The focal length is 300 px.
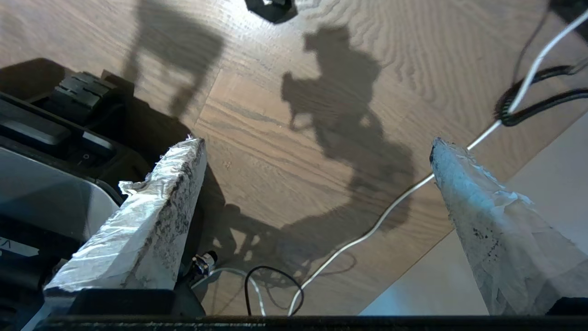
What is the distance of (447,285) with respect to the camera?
2.145ft

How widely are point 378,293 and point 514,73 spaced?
24.10 inches

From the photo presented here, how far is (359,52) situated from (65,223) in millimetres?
480

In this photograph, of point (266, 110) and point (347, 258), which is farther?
point (347, 258)

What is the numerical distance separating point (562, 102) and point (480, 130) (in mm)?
141

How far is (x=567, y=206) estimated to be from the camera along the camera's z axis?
0.504 m

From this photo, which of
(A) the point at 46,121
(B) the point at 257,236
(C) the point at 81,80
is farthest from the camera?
(B) the point at 257,236

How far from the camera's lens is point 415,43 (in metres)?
0.486

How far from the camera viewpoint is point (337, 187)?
627 millimetres

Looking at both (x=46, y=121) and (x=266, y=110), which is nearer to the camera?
(x=46, y=121)

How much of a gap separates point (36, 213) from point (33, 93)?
1.025ft

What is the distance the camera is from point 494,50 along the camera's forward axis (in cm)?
49.2

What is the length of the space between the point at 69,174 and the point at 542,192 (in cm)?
74.2

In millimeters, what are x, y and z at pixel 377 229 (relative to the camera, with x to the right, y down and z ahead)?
(191, 142, 687)

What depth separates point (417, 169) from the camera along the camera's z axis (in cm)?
60.5

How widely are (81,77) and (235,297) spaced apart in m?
0.645

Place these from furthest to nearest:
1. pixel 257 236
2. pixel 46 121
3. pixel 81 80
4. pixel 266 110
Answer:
1. pixel 257 236
2. pixel 266 110
3. pixel 81 80
4. pixel 46 121

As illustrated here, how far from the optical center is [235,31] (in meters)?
0.478

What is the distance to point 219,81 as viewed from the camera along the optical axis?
516mm

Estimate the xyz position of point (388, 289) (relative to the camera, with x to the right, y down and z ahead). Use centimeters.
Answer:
(25.1, 33.0, 79.9)

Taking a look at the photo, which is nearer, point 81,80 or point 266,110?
point 81,80

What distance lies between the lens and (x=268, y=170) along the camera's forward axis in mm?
606

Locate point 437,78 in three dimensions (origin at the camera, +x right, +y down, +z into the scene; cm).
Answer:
(24.9, -15.6, 51.5)
